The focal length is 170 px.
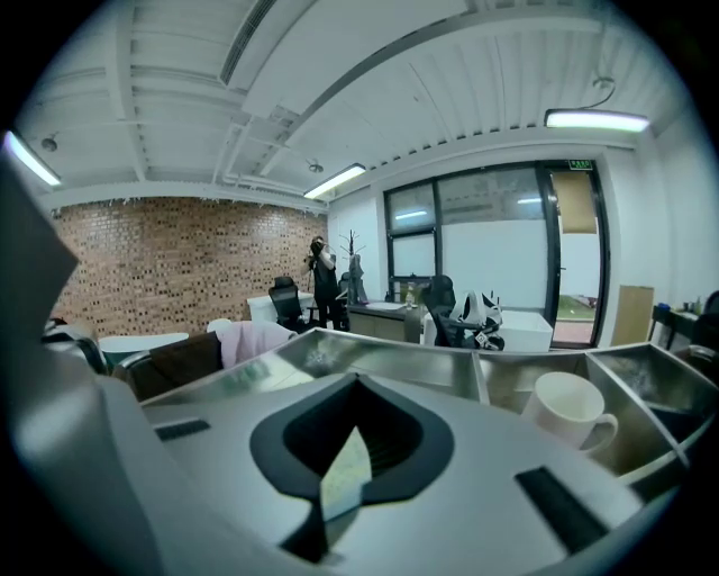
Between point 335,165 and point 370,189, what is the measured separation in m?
0.785

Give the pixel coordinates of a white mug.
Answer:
(567, 411)

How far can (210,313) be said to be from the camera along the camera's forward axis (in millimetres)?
2303

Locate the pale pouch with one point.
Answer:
(340, 486)

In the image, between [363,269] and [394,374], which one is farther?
[363,269]

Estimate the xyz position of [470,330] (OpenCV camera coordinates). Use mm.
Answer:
(922, 343, 1230)

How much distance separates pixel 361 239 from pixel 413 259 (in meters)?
1.085

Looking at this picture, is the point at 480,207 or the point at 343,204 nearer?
the point at 480,207

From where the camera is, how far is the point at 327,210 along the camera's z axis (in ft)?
12.344

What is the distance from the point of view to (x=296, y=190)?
2.927 metres

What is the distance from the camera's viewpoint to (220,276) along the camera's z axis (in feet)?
7.911

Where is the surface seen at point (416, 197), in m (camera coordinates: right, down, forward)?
(1.046, -1.629, 2.749)

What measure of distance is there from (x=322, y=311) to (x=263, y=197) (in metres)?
2.381

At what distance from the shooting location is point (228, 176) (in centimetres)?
188.4

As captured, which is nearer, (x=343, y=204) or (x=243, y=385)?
(x=243, y=385)

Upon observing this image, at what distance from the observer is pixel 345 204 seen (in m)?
3.412

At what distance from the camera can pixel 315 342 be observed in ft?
1.289

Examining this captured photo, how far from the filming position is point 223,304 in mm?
2459

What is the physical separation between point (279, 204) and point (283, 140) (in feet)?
4.878
